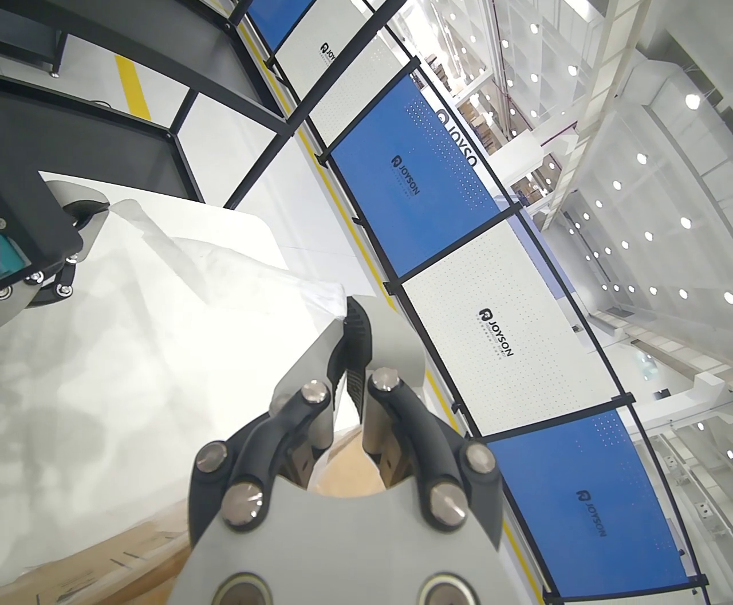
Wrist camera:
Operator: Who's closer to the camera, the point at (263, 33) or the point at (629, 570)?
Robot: the point at (629, 570)
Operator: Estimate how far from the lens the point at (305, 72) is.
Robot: 2.67 m
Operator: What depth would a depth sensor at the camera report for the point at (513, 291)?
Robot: 1.94 m
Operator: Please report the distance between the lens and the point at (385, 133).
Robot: 2.32 m
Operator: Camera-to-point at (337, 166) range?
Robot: 2.59 m
